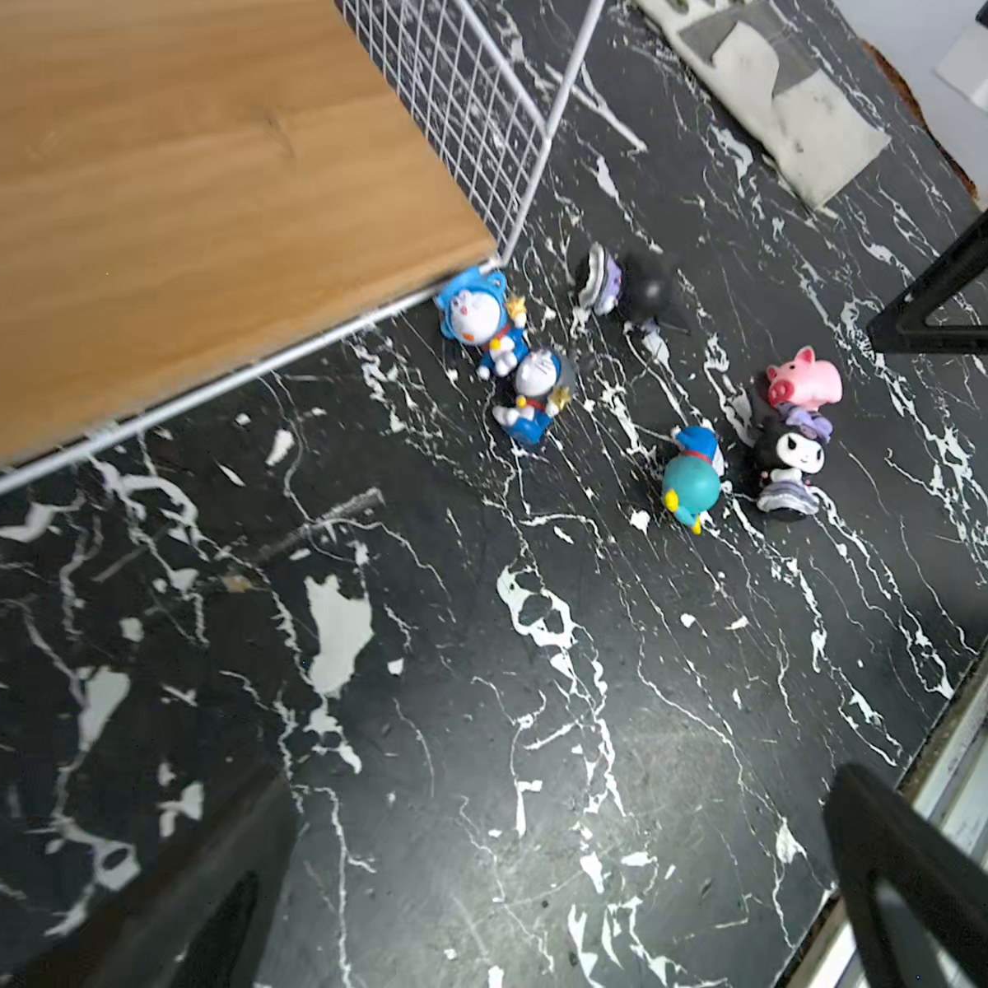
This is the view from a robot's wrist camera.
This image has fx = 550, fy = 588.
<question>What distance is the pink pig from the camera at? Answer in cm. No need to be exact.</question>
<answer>31</answer>
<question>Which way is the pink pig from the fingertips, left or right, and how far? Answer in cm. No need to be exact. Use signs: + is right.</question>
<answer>14</answer>
